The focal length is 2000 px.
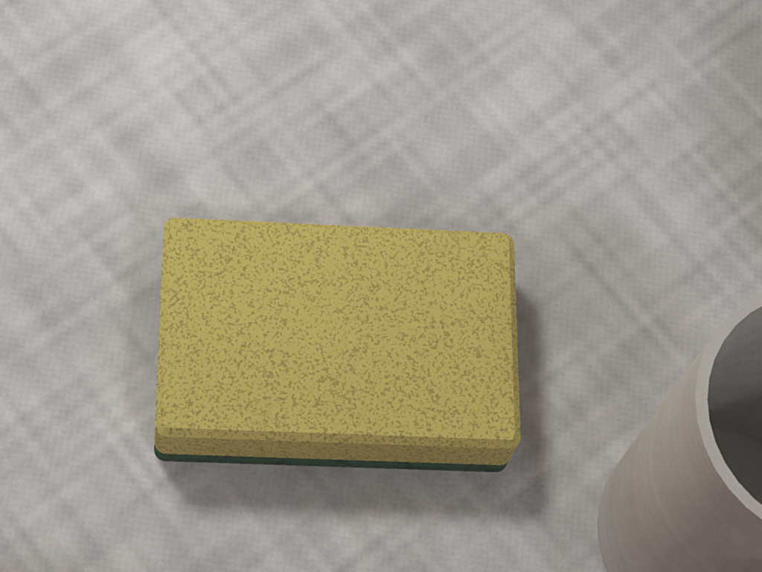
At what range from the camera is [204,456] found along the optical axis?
57.6 centimetres

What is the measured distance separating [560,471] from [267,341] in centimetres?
9.7

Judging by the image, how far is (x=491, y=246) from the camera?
591 mm

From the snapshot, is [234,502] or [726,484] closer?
[726,484]

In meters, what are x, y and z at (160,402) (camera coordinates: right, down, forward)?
(-0.062, 0.033, 0.561)

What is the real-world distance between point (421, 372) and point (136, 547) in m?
0.10

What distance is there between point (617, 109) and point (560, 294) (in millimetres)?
69

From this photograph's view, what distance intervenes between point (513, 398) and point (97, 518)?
0.12 meters

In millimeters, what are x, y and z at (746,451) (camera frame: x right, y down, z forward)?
(109, 49, 598)

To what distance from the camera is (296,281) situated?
0.58 metres

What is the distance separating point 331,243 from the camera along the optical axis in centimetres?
58.5

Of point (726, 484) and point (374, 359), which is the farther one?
point (374, 359)

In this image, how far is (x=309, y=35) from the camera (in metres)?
0.64

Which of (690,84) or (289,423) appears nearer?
(289,423)

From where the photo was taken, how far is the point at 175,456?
0.57 m

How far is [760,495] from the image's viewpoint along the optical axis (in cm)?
59.3

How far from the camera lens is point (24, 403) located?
58.1cm
